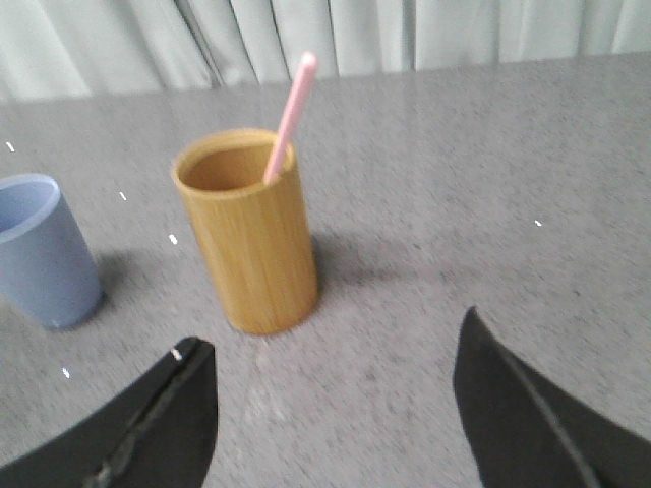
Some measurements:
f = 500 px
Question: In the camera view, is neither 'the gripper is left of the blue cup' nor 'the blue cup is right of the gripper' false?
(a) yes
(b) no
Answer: b

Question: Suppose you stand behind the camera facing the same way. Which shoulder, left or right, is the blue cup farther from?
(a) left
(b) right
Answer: b

